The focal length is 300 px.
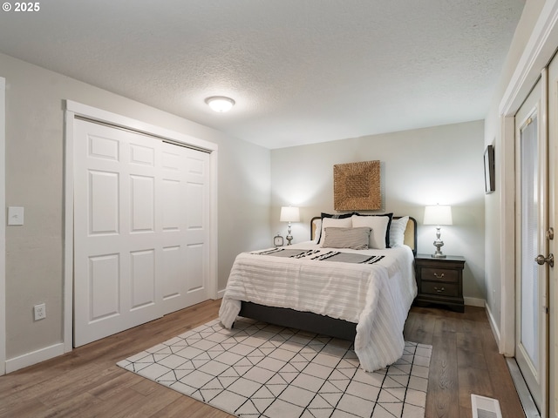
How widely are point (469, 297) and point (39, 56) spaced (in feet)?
16.9

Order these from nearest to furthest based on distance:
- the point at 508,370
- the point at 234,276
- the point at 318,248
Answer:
the point at 508,370
the point at 234,276
the point at 318,248

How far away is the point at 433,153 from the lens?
4156 mm

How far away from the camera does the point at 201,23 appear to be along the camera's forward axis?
1919mm

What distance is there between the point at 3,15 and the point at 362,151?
162 inches

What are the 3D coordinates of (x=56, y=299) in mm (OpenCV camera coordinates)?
(-1905, 772, 2559)

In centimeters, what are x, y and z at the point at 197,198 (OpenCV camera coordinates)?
(-110, -14, 403)

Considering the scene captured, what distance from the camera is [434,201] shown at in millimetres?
4156

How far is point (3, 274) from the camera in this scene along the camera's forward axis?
2.25 metres

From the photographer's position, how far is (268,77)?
2680 mm

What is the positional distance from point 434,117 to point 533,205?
2216 millimetres

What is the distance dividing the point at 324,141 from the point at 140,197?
9.85ft

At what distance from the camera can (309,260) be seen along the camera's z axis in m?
2.83

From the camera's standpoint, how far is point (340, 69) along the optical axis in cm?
251

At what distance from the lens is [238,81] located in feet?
9.03

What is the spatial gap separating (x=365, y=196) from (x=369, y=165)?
0.48 metres

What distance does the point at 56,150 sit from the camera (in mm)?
2578

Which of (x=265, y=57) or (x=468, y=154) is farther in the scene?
(x=468, y=154)

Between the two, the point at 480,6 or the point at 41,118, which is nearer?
the point at 480,6

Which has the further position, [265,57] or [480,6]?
[265,57]

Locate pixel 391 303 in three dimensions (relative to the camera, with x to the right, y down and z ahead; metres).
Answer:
(0.90, 0.75, 2.38)

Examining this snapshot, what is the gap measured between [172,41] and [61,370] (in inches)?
102

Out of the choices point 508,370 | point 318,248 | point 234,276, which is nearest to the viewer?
point 508,370
